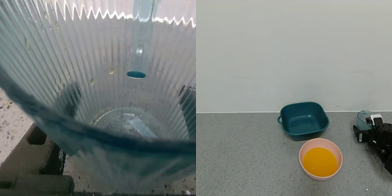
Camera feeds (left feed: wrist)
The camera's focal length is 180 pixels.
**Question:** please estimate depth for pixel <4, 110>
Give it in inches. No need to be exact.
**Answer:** 6 inches

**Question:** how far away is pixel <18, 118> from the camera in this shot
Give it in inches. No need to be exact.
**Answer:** 6 inches

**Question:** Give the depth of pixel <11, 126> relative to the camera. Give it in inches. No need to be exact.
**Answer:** 6 inches

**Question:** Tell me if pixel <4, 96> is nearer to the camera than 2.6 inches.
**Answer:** no

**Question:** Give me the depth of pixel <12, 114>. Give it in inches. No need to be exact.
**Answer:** 6 inches

